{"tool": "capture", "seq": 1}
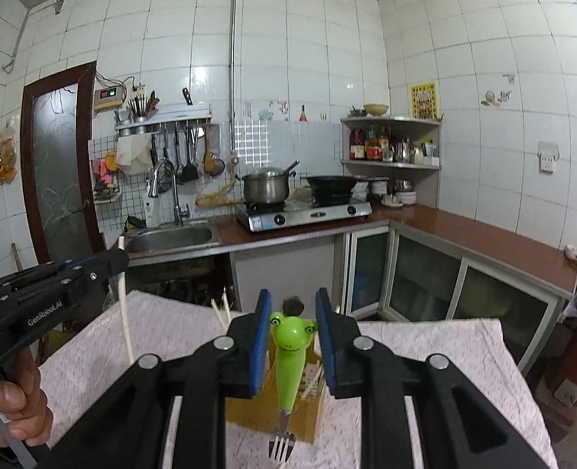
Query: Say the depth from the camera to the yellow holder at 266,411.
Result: about 10.9 inches
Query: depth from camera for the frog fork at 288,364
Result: about 4.4 inches
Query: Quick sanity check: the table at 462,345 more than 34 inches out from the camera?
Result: no
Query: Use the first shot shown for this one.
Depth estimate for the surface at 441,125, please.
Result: about 57.3 inches
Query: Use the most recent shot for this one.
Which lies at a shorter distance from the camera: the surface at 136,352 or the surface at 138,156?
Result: the surface at 136,352
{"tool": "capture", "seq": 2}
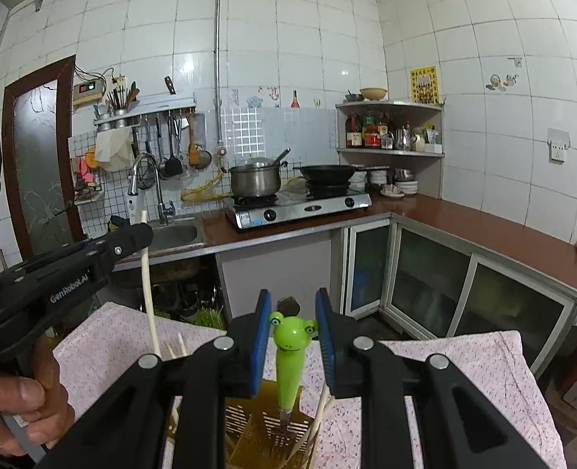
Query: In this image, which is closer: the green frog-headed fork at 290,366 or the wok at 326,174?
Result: the green frog-headed fork
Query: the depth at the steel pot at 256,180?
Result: about 44.8 inches
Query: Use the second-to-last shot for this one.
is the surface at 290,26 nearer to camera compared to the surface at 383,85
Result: yes
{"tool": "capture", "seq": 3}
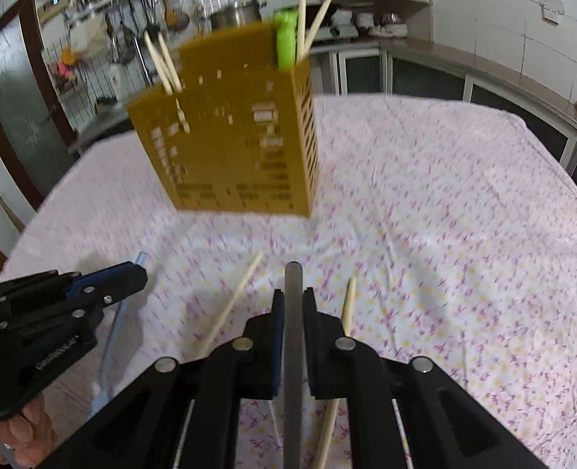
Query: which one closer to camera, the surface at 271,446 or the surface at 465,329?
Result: the surface at 271,446
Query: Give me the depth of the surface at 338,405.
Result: about 4.9 inches
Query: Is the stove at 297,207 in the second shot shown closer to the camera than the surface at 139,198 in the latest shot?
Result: no
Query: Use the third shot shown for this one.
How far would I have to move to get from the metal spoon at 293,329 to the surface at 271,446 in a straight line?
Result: about 3.3 inches
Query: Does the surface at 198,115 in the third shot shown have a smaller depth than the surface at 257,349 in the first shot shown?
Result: no
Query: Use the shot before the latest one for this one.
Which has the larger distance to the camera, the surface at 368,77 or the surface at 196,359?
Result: the surface at 368,77
